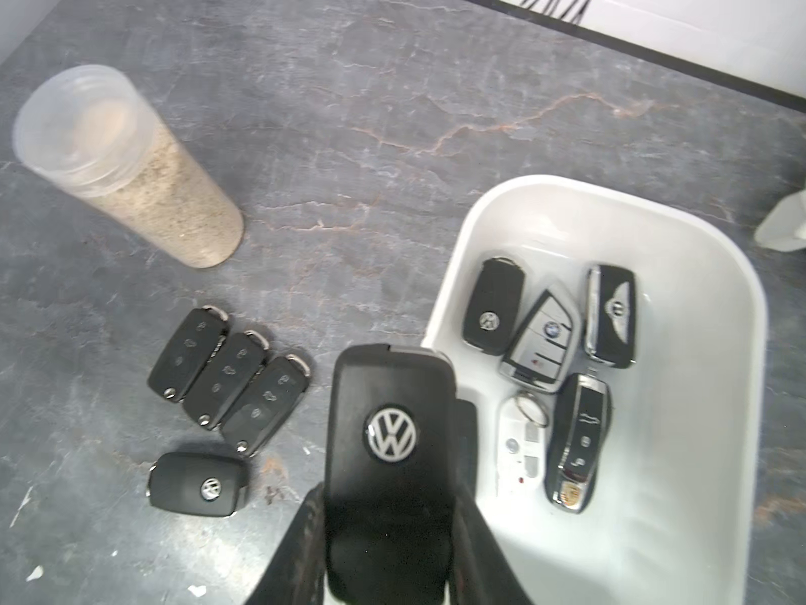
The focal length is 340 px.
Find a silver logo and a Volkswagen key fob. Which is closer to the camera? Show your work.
Silver logo: pixel (390, 429), depth ≈ 8.2 cm
Volkswagen key fob: pixel (497, 291), depth ≈ 24.1 cm
Compare the depths: 8.2 < 24.1
Answer: silver logo
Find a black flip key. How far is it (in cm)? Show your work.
Pixel: (262, 408)
Edge pixels: (246, 387), (285, 419)
Size in pixels = √((285 − 246)² + (419 − 387)²) = 50 px
True size ≈ 3.4 cm
Distance from the camera = focal length × true size / size in pixels = 340 × 3.4 / 50 = 23.1 cm
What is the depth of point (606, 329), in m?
0.226
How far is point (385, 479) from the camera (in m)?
0.082
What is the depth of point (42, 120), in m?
0.176
